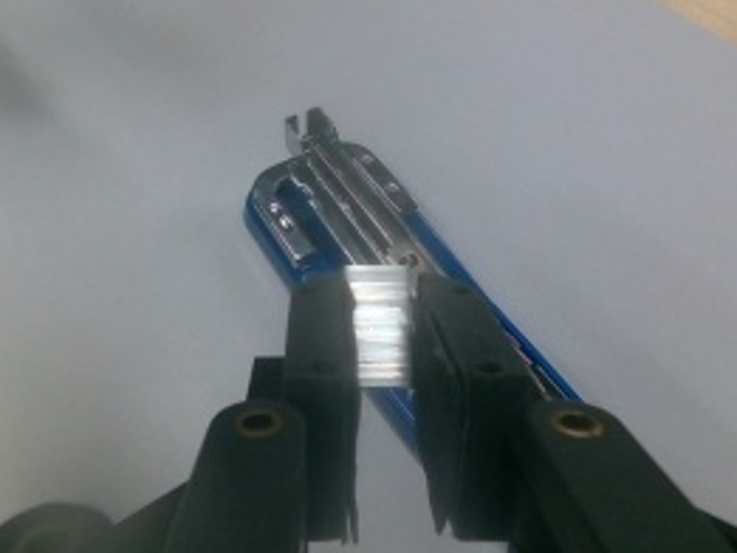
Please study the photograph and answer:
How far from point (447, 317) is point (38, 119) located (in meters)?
0.266

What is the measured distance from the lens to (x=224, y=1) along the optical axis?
0.341 m

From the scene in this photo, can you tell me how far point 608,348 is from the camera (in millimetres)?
216

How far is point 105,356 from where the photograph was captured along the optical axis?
20.6cm

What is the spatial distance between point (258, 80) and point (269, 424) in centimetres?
26.2

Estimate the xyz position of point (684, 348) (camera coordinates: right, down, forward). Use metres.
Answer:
(0.108, 0.025, 0.218)

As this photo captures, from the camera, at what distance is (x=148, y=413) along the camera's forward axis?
0.638 feet

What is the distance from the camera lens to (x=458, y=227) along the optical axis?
0.247 m

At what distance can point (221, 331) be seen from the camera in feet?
0.703

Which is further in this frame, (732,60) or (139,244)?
(732,60)

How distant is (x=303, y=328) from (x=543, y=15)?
1.015ft

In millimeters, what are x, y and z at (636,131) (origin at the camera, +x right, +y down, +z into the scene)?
(119, -65, 283)

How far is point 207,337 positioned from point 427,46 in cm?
19.5

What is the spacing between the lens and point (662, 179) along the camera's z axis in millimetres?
266

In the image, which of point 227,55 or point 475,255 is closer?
point 475,255

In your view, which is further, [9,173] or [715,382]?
[9,173]

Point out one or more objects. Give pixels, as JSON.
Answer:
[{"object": "stapler", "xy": [362, 252]}]

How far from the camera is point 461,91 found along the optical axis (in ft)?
0.976
